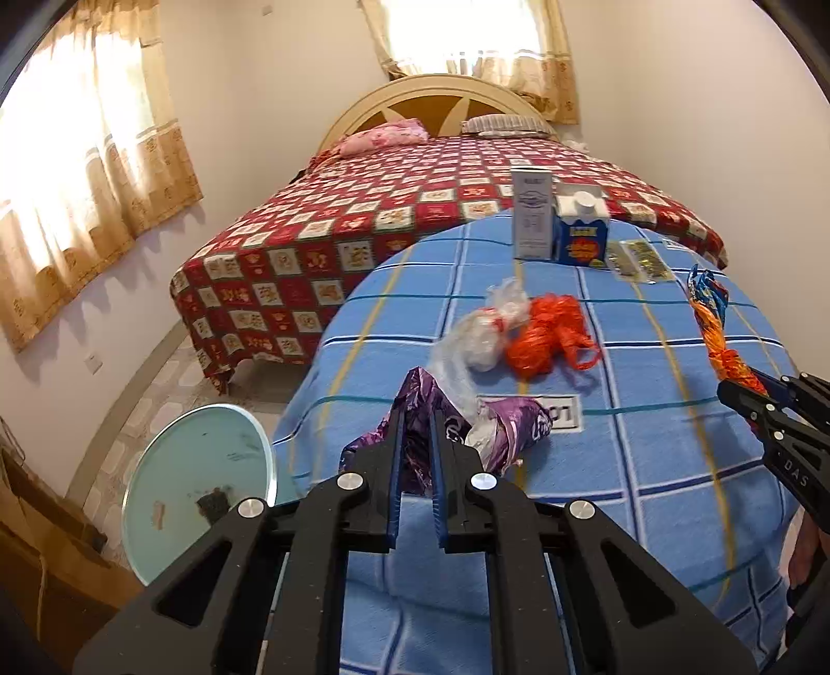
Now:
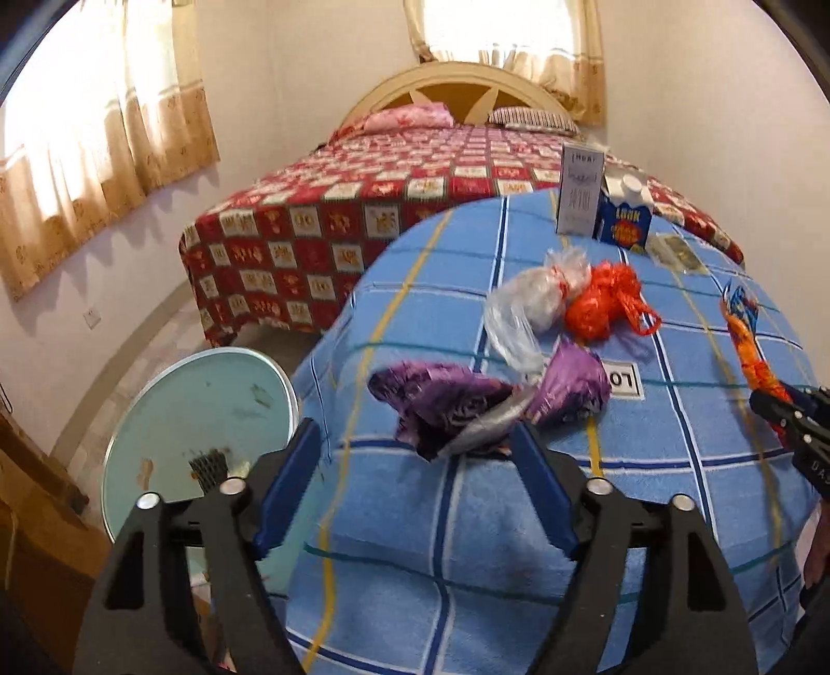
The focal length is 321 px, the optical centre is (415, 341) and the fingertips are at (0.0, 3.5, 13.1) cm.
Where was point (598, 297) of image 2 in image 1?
[536, 335]
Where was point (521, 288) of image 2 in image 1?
[461, 335]
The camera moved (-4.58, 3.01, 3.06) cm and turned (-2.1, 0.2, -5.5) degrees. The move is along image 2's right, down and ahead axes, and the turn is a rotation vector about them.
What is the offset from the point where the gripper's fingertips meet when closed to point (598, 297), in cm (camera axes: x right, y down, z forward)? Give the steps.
Match in image 1: (536, 335)
Lens distortion: too large to triangulate
Depth by eye ≈ 22.9 cm
Right of the camera ≈ 15.0 cm
Down from the camera ≈ -3.6 cm
Offset = (right, down, depth) - fingertips = (15.0, -3.6, 22.9) - (0.0, 3.5, 13.1) = (15.0, -7.1, 9.8) cm
Between the fingers? no
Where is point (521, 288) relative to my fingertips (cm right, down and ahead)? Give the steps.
Match in image 1: (461, 335)
Lens distortion: too large to triangulate
Depth by eye ≈ 23.8 cm
Right of the camera ≈ 8.3 cm
Down from the camera ≈ -4.2 cm
Offset = (right, down, depth) - fingertips = (8.3, -4.2, 23.8) - (0.0, 3.5, 13.1) = (8.3, -7.7, 10.7) cm
Between the fingers? no
